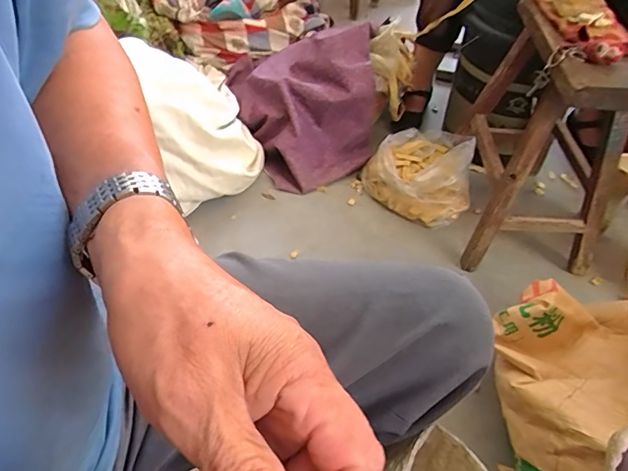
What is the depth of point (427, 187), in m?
1.042
